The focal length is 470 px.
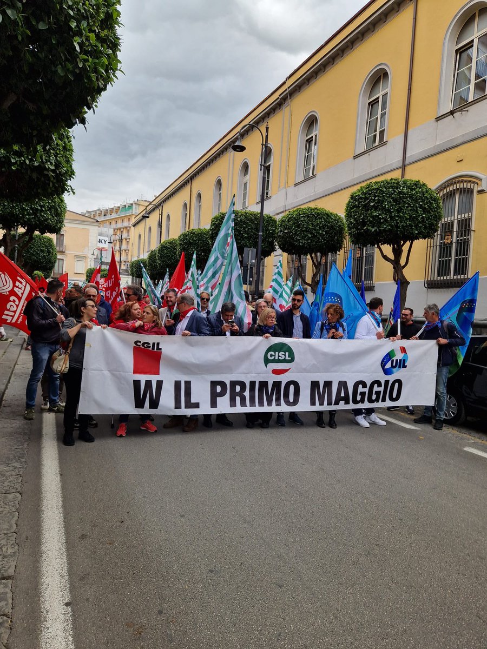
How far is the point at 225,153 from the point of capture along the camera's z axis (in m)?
31.7

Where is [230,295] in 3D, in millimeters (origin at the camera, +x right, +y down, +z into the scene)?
(-213, -474, 7523)

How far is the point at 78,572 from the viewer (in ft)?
9.51

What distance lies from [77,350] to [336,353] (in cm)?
352

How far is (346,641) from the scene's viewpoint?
2.35 m

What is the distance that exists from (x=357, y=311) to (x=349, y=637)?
5.75m

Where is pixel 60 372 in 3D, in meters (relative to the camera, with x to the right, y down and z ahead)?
(-2.05, 0.53, 5.23)

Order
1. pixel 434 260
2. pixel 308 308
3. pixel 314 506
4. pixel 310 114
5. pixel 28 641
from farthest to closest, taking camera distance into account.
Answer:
pixel 310 114
pixel 434 260
pixel 308 308
pixel 314 506
pixel 28 641

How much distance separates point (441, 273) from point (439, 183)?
8.33 ft

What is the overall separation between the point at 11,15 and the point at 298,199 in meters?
18.2

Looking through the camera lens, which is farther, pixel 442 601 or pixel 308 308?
pixel 308 308

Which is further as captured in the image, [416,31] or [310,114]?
[310,114]

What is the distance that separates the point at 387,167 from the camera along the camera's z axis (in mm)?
15500

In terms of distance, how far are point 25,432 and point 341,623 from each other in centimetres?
461

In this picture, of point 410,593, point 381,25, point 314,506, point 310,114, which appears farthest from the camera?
point 310,114

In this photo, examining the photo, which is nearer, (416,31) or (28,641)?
(28,641)

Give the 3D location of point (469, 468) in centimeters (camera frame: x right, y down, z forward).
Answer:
(248, 158, 512)

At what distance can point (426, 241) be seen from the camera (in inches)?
524

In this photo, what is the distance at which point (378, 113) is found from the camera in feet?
54.1

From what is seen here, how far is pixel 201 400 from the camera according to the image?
610cm

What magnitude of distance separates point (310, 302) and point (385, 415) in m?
12.3

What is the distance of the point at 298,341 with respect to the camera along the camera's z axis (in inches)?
259

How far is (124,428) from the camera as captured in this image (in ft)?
19.2
